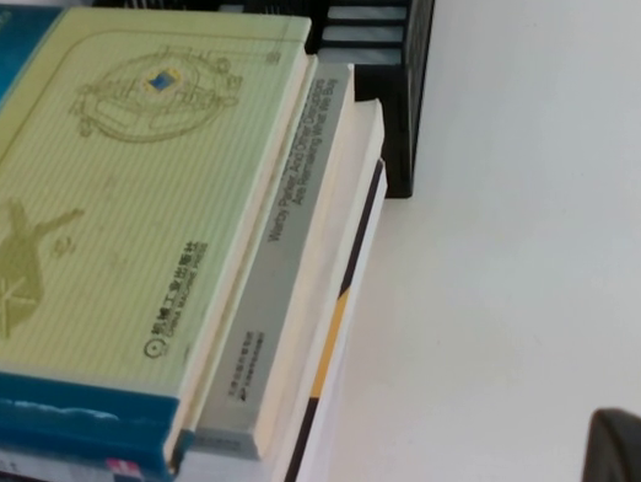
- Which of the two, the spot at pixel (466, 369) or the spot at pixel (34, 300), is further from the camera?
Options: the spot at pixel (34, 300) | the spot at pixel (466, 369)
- the spot at pixel (466, 369)
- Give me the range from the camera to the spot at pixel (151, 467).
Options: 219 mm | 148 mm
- 219 mm
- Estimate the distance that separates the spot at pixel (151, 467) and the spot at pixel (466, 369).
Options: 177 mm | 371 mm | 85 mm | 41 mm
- 177 mm
